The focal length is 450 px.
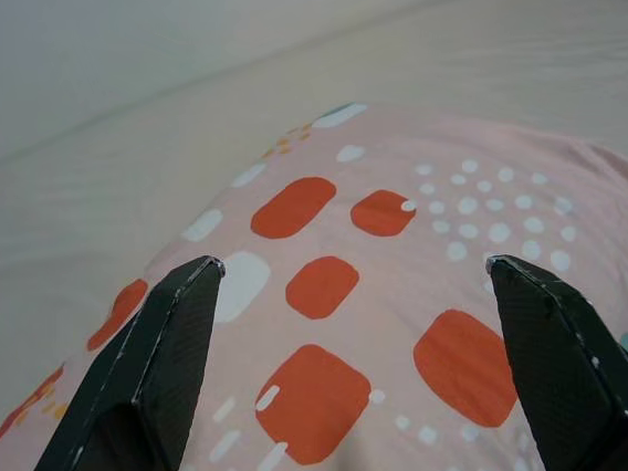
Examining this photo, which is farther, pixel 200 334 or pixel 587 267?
pixel 587 267

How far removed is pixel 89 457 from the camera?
0.06 meters

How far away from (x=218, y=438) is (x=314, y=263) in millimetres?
116

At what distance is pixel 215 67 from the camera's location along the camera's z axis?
80.3 cm

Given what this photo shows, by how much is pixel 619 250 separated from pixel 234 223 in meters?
0.27

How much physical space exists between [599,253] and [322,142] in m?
0.23

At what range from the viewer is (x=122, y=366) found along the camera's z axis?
72 mm

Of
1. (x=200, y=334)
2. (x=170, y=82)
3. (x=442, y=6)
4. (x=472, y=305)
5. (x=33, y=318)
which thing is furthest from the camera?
(x=442, y=6)

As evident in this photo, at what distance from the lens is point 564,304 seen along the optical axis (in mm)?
82

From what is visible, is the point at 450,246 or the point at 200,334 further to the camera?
the point at 450,246

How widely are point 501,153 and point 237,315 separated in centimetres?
23.9

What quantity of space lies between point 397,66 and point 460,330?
63.0 cm

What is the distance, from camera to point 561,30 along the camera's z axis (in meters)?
0.81

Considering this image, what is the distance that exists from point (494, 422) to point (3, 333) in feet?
1.71

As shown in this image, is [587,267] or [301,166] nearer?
[587,267]

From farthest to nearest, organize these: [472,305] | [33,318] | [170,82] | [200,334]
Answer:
[170,82] → [33,318] → [472,305] → [200,334]

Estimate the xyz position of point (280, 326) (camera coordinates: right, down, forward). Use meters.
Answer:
(-0.020, 0.054, 0.267)

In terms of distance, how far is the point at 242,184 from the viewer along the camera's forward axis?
0.38m

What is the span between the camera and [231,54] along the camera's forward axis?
80.0 cm

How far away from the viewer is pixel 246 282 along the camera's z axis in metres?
0.29

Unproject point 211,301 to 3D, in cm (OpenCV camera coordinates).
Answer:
(-2.4, 1.6, 10.8)

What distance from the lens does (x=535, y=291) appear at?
8.9 cm

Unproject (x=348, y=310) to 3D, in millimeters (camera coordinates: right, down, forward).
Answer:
(21, 45, 269)
